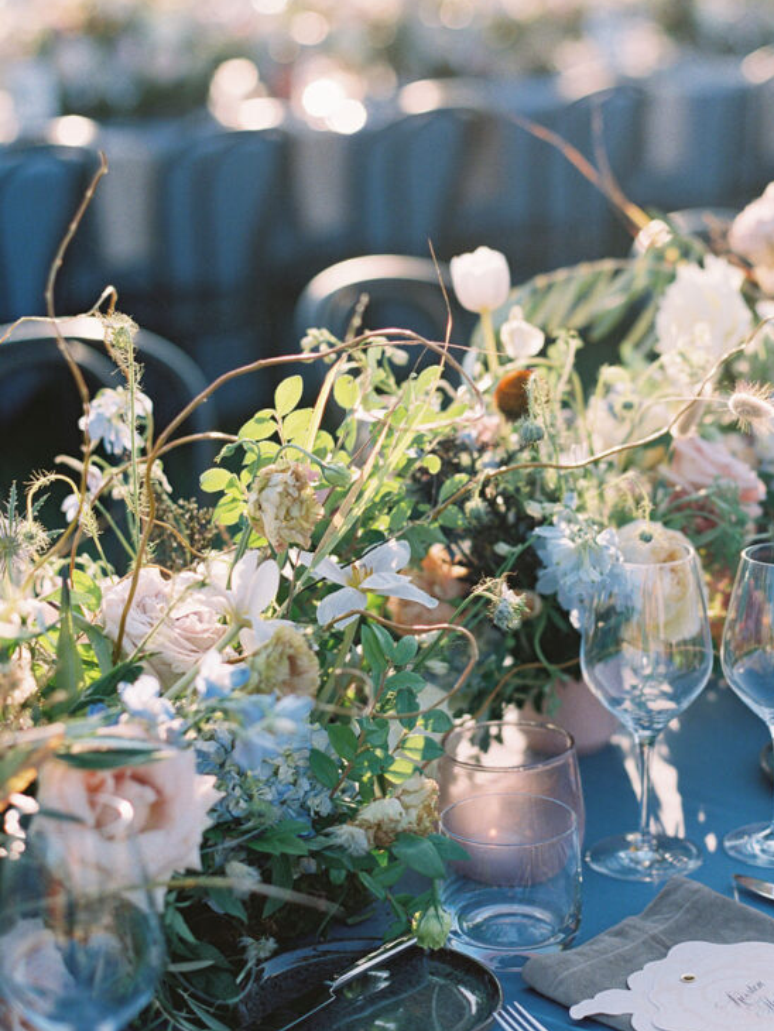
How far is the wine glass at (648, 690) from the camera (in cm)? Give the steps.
Edges: (645, 519), (645, 881)
Physical span: about 26.4 cm
Apparent span = 881 - 519 = 362 px
Focal length: about 1580 px
Distance = focal length * physical span / apparent span = 1580 * 26.4 / 362 = 115.2 cm
